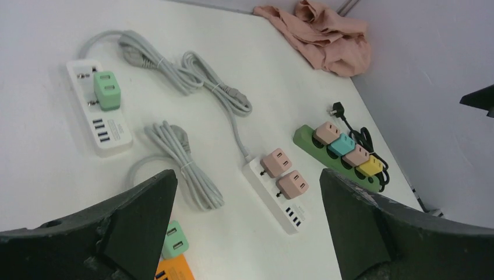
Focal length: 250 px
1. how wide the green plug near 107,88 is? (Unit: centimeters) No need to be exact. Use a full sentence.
To fit around the green plug near 107,88, the fingers should spread 4 centimeters.
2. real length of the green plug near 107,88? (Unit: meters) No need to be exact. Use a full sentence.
Based on the photo, the length of the green plug near 107,88 is estimated at 0.06 meters.
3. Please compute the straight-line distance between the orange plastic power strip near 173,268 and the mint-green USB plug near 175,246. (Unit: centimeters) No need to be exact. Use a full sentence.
The straight-line distance between the orange plastic power strip near 173,268 and the mint-green USB plug near 175,246 is 5 centimeters.
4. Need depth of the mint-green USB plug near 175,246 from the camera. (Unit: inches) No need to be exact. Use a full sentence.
The range from the camera to the mint-green USB plug near 175,246 is 12 inches.
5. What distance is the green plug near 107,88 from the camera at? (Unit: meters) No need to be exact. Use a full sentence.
The green plug near 107,88 sits 0.35 meters from the camera.
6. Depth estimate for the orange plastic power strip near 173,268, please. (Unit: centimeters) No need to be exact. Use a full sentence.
In this image, the depth of the orange plastic power strip near 173,268 is roughly 33 centimeters.
